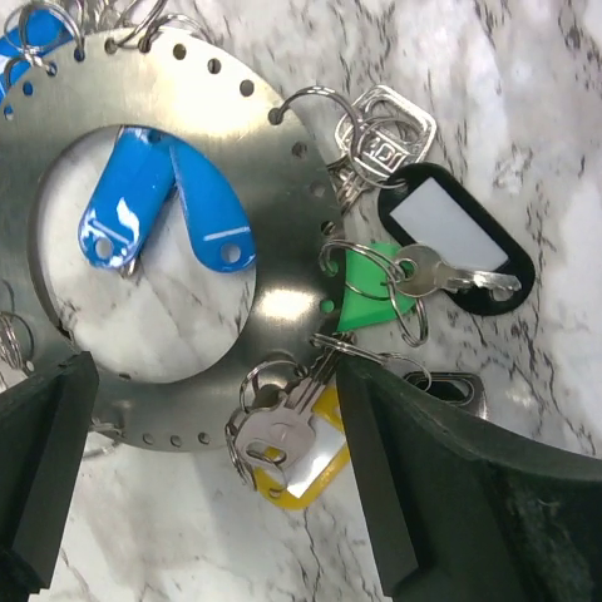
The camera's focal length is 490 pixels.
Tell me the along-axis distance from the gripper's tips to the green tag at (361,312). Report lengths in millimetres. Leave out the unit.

10

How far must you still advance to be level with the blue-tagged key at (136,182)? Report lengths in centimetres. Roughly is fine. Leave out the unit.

5

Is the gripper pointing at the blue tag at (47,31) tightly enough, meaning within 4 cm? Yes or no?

No

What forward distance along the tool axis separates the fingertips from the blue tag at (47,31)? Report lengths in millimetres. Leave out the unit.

91

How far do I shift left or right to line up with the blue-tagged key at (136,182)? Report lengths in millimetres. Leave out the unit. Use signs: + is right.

-24

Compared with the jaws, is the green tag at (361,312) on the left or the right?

right

